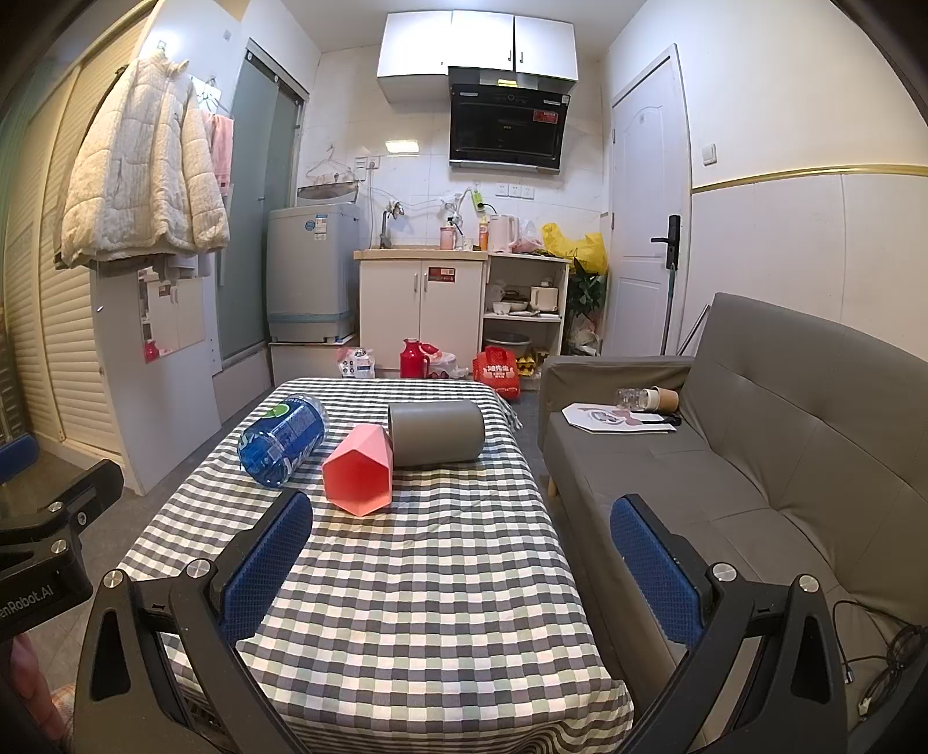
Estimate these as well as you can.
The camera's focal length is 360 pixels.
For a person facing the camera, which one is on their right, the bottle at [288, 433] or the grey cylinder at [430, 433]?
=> the bottle
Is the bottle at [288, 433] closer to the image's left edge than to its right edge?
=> yes
